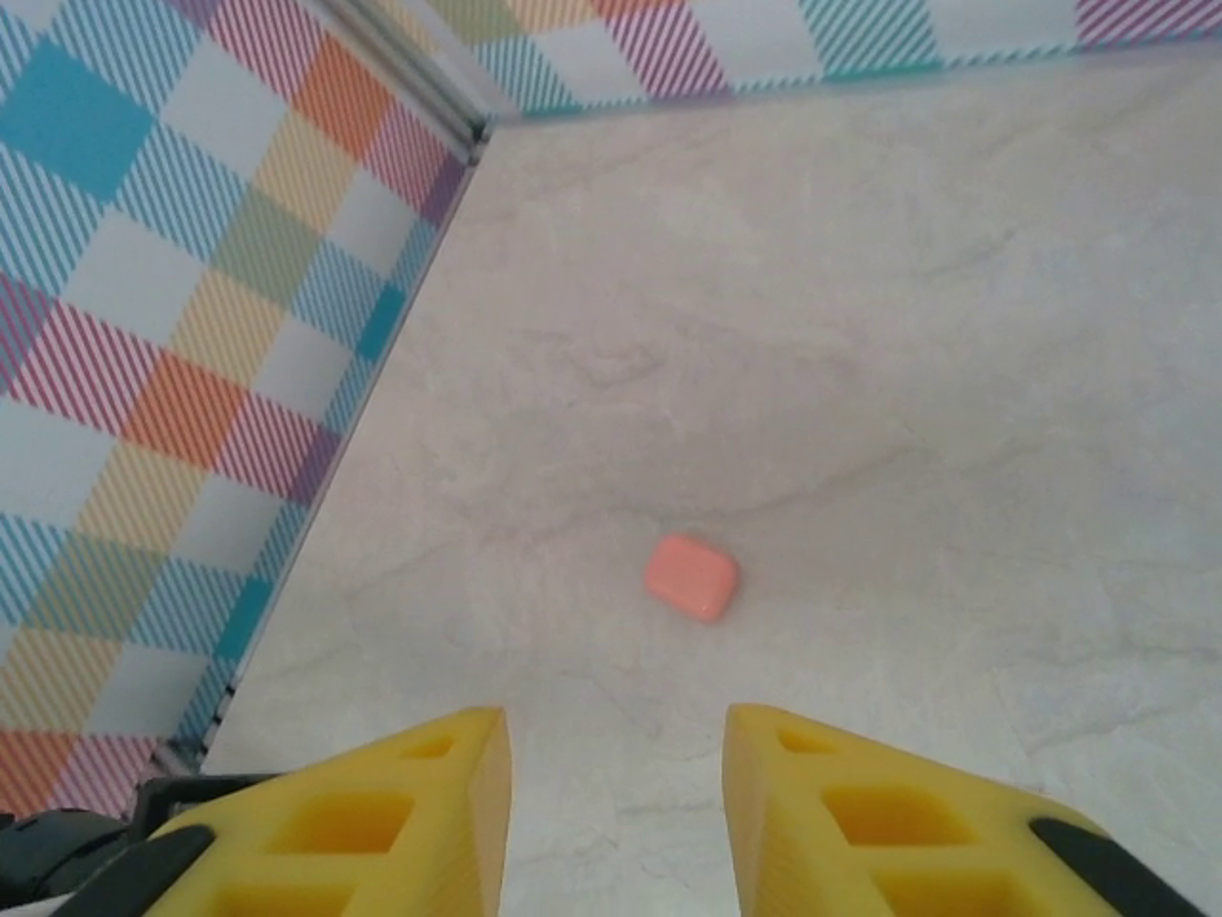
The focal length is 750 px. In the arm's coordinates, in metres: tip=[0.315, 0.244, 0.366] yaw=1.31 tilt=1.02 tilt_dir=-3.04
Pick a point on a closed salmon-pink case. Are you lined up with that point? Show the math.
Closed salmon-pink case: at (688, 575)
Going straight down, the gripper lands at: (967, 810)
Error right in the picture ~ -0.133 m
Error up in the picture ~ 0.137 m
Picture right, in the arm's axes = (cos(yaw), sin(yaw)) = (cos(1.31), sin(1.31)) = (0.258, 0.966)
Picture up, in the arm's axes = (-sin(yaw), cos(yaw)) = (-0.966, 0.258)
Move = error right * picture right + error up * picture up = -0.133 * (0.258, 0.966) + 0.137 * (-0.966, 0.258) = (-0.167, -0.093) m
Goal = tip + move = (0.315, 0.244) + (-0.167, -0.093) = (0.148, 0.151) m
Length of the move = sqrt((-0.167)**2 + (-0.093)**2) = 0.191 m
Lined up (within 0.02 m)? 0.191 >= 0.02, so no
